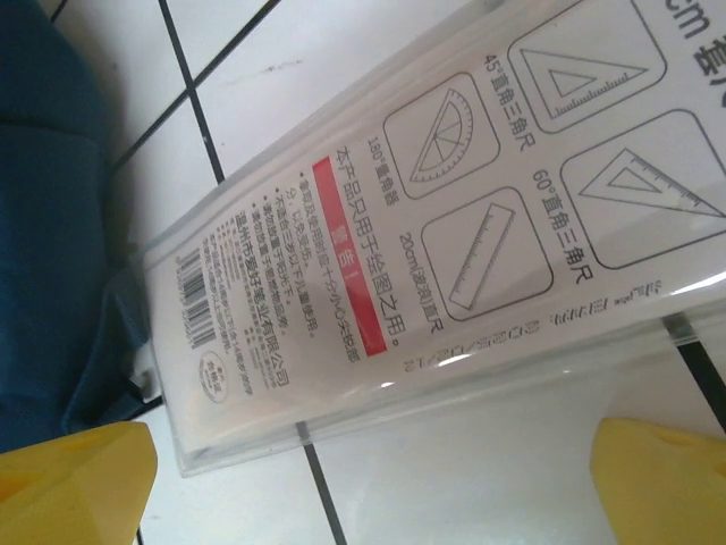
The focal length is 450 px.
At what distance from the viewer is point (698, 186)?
0.273 feet

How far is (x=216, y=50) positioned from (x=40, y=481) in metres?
0.143

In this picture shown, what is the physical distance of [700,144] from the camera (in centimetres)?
8.3

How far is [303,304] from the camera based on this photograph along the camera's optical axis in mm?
131

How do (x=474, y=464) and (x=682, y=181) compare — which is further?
(x=474, y=464)

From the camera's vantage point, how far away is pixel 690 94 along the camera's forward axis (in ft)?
0.276

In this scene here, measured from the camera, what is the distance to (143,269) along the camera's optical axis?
0.565ft

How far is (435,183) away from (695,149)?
0.174 ft

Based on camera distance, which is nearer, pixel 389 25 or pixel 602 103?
pixel 602 103

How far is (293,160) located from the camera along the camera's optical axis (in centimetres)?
13.7

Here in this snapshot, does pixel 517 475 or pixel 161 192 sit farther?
pixel 161 192

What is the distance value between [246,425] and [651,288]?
4.68 inches

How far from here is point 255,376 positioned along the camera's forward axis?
14.1 cm

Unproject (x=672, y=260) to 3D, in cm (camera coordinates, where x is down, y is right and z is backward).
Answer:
(-0.3, 5.9, -8.5)

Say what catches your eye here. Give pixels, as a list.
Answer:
- clear geometry-set packet (454,216)

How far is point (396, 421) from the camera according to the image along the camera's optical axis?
116mm

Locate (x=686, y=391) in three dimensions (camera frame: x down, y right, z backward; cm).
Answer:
(2.2, 6.2, -8.4)

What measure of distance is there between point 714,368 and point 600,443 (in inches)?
0.99
